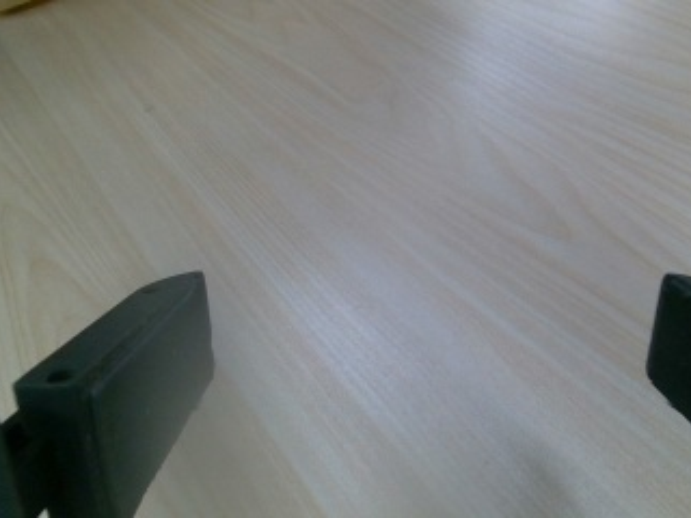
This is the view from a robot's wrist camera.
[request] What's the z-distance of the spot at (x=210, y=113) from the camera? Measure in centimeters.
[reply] 25.1
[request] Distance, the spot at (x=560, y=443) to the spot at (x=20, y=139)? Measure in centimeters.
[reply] 28.8
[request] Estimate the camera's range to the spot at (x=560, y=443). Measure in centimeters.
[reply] 13.8
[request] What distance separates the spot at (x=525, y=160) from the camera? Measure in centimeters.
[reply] 20.5
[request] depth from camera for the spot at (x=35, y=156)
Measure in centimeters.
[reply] 24.7
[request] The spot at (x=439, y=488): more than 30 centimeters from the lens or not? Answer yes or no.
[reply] No
